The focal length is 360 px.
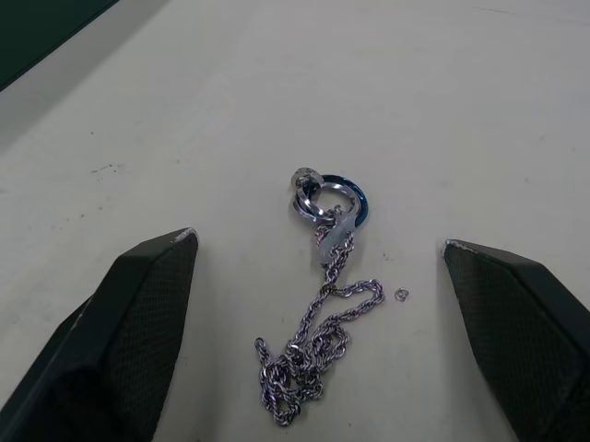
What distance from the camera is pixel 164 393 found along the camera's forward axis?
7.7 centimetres

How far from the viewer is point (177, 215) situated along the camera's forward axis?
0.109 meters

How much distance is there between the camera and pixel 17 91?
5.61 inches

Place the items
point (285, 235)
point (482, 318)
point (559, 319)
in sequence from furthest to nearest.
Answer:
point (285, 235)
point (482, 318)
point (559, 319)

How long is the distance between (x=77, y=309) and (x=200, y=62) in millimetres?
131

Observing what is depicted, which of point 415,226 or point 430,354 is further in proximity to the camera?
point 415,226

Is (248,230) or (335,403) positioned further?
(248,230)

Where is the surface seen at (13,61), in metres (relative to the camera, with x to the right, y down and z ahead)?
(-0.113, -0.065, 0.144)

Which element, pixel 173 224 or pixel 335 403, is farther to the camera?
pixel 173 224

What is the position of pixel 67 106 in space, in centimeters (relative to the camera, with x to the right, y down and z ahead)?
(-8.8, -4.5, 13.9)

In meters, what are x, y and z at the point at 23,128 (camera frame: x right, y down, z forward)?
(-0.099, -0.034, 0.129)

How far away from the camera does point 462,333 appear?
0.299 ft

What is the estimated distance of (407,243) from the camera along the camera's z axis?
10.7cm

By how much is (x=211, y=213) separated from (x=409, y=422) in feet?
0.248

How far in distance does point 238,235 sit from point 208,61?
10.0 cm

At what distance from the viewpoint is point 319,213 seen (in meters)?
0.108

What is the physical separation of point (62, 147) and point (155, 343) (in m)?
0.090

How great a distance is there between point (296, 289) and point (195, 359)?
30mm

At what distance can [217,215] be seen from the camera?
109mm

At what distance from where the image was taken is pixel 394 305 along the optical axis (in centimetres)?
9.5

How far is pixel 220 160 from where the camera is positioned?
4.88 inches

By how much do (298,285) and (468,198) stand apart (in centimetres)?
6.6

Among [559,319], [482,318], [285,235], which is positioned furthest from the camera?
[285,235]
